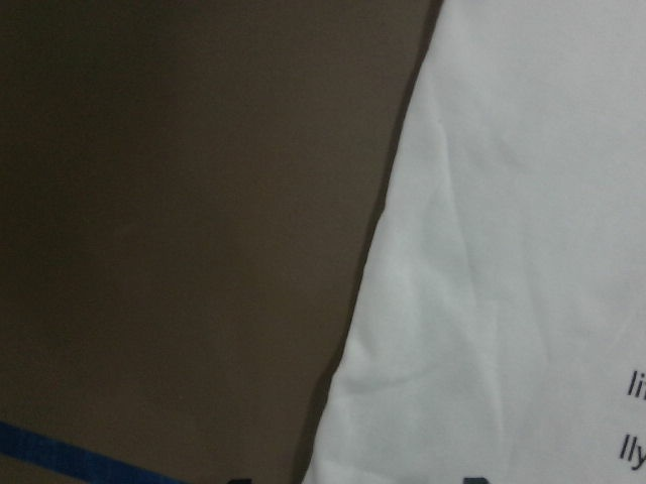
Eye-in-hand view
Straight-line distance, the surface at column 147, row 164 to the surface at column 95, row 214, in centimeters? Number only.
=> 2.3
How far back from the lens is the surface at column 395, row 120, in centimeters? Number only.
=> 15.8
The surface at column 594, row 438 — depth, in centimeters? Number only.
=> 16.7
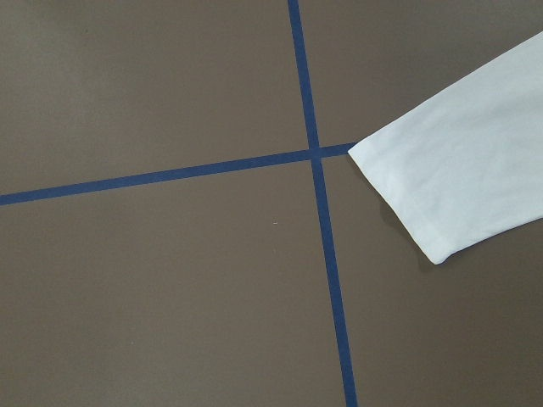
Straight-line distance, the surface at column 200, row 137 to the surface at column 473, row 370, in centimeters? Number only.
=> 32.0
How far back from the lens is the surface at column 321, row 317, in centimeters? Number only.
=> 35.4
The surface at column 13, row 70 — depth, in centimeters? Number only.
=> 39.7
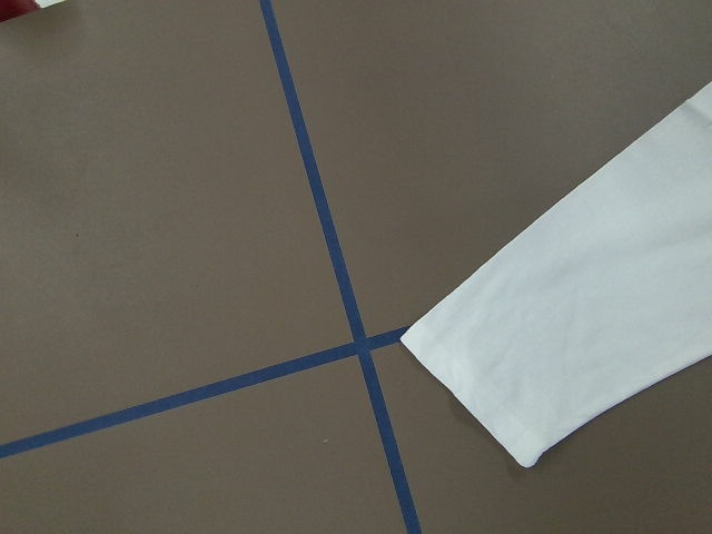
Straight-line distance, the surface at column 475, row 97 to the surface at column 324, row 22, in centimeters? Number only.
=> 15.3
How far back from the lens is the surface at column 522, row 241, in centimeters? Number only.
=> 40.3
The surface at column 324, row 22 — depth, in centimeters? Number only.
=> 46.4
